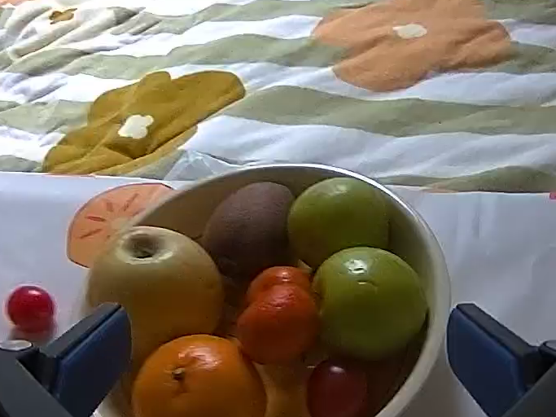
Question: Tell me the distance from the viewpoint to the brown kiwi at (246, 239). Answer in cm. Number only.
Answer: 33.0

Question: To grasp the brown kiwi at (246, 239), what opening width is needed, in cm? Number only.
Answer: 4.6

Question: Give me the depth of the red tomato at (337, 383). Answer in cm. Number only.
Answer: 26.2

